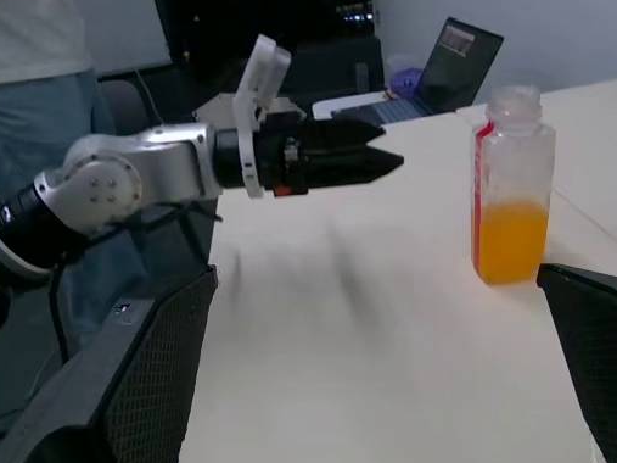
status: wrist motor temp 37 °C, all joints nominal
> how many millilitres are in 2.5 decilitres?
2.5 decilitres is 250 millilitres.
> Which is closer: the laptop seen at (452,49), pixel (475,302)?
It looks like pixel (475,302) is nearer.
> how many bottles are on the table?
There is one bottle on the table.
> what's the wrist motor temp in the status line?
37 °C
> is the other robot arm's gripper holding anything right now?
No, it's empty.
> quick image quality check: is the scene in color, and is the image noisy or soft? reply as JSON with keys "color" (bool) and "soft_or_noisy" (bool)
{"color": true, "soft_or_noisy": true}
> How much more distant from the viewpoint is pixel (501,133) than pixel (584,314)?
256 millimeters, approximately.
